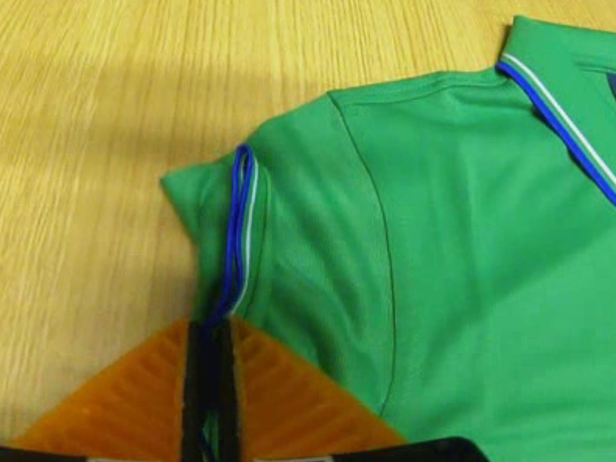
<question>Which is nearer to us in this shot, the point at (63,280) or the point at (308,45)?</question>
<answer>The point at (63,280).</answer>
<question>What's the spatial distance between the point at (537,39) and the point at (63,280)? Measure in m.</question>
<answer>Approx. 0.253m.</answer>
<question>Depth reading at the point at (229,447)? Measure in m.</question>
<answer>Approx. 0.090m.</answer>
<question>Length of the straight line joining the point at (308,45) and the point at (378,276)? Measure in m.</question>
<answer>Approx. 0.119m.</answer>
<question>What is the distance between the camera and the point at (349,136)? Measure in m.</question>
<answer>Approx. 0.192m.</answer>
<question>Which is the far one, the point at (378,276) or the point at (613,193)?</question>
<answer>The point at (613,193).</answer>
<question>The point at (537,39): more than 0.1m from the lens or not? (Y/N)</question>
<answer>Y.</answer>
